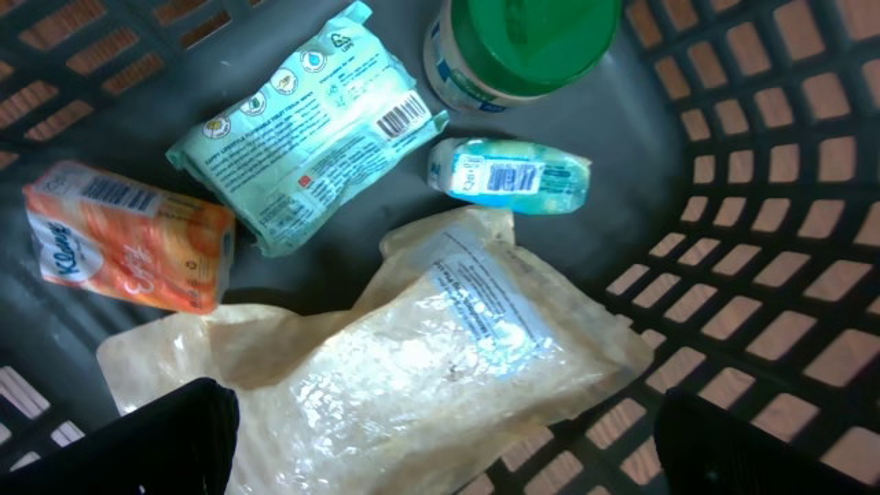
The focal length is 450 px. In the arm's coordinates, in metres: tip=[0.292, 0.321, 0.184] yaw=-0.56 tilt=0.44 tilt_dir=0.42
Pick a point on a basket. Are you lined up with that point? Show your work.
Basket: at (719, 245)
Where the gripper would land: (381, 307)
Gap right in the picture ≈ 0.184 m
Gap up in the picture ≈ 0.023 m
Picture right, in the arm's axes = (cos(yaw), sin(yaw)) = (cos(-0.56), sin(-0.56)) = (0.847, -0.531)
Picture up, in the arm's axes = (-sin(yaw), cos(yaw)) = (0.531, 0.847)
Move = gap right × picture right + gap up × picture up = 0.184 × (0.847, -0.531) + 0.023 × (0.531, 0.847) = (0.168, -0.078) m
Target = tip + move = (0.292, 0.321) + (0.168, -0.078) = (0.460, 0.243) m
Length of the move = √(0.168² + (-0.078)²) = 0.185 m
Lined up (within 0.02 m)? 0.185 ≥ 0.02, so no
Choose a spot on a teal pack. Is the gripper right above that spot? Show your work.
Teal pack: at (304, 143)
Where the gripper would land: (381, 307)
Gap right in the picture ≈ -0.032 m
Gap up in the picture ≈ 0.072 m
Picture right, in the arm's axes = (cos(yaw), sin(yaw)) = (cos(-0.56), sin(-0.56)) = (0.847, -0.531)
Picture up, in the arm's axes = (-sin(yaw), cos(yaw)) = (0.531, 0.847)
Move = gap right × picture right + gap up × picture up = -0.032 × (0.847, -0.531) + 0.072 × (0.531, 0.847) = (0.011, 0.078) m
Target = tip + move = (0.292, 0.321) + (0.011, 0.078) = (0.303, 0.399) m
Length of the move = √(0.011² + 0.078²) = 0.079 m
Lined up (within 0.02 m)? 0.079 ≥ 0.02, so no
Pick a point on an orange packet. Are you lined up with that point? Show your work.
Orange packet: at (132, 239)
Where the gripper would land: (381, 307)
Gap right in the picture ≈ -0.102 m
Gap up in the picture ≈ 0.028 m
Picture right, in the arm's axes = (cos(yaw), sin(yaw)) = (cos(-0.56), sin(-0.56)) = (0.847, -0.531)
Picture up, in the arm's axes = (-sin(yaw), cos(yaw)) = (0.531, 0.847)
Move = gap right × picture right + gap up × picture up = -0.102 × (0.847, -0.531) + 0.028 × (0.531, 0.847) = (-0.072, 0.078) m
Target = tip + move = (0.292, 0.321) + (-0.072, 0.078) = (0.220, 0.399) m
Length of the move = √((-0.072)² + 0.078²) = 0.106 m
Lined up (within 0.02 m)? 0.106 ≥ 0.02, so no
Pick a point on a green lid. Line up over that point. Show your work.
Green lid: at (532, 41)
Where the gripper would land: (381, 307)
Gap right in the picture ≈ 0.057 m
Gap up in the picture ≈ 0.108 m
Picture right, in the arm's axes = (cos(yaw), sin(yaw)) = (cos(-0.56), sin(-0.56)) = (0.847, -0.531)
Picture up, in the arm's axes = (-sin(yaw), cos(yaw)) = (0.531, 0.847)
Move = gap right × picture right + gap up × picture up = 0.057 × (0.847, -0.531) + 0.108 × (0.531, 0.847) = (0.106, 0.061) m
Target = tip + move = (0.292, 0.321) + (0.106, 0.061) = (0.398, 0.382) m
Length of the move = √(0.106² + 0.061²) = 0.122 m
Lined up to begin with (within 0.02 m)? 0.122 ≥ 0.02, so no
